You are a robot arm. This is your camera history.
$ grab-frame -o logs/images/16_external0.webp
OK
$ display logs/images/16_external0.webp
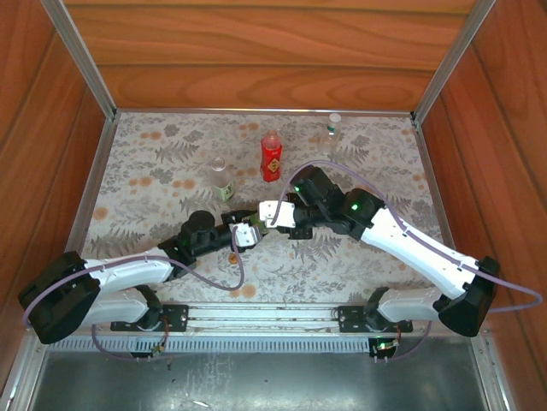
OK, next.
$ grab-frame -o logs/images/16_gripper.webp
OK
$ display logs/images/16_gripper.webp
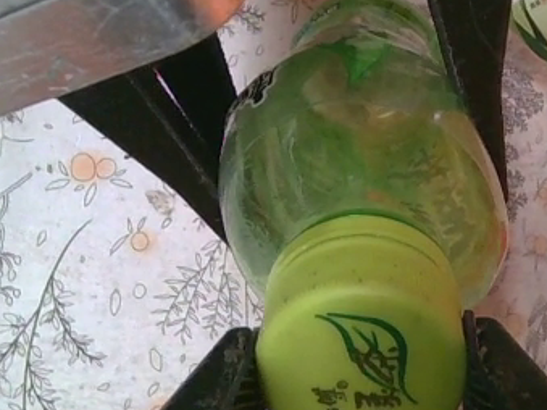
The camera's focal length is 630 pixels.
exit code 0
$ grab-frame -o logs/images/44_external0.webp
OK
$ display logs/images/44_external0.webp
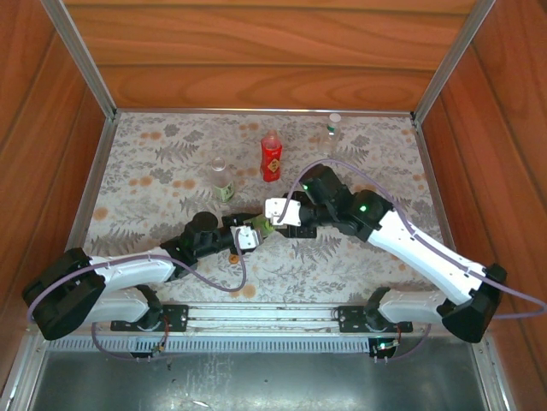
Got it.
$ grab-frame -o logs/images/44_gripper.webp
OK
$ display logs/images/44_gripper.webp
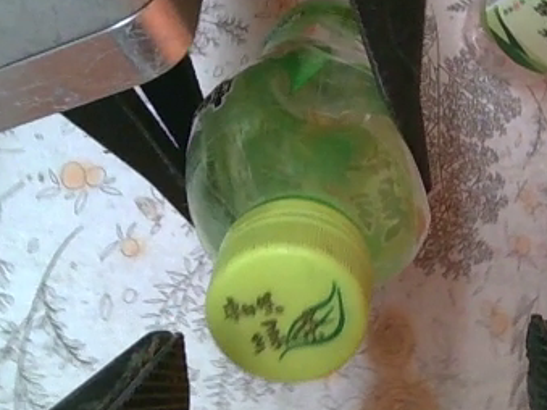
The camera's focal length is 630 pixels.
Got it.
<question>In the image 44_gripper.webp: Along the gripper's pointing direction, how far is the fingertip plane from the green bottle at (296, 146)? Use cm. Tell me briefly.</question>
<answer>That'd be 5.1 centimetres.</answer>
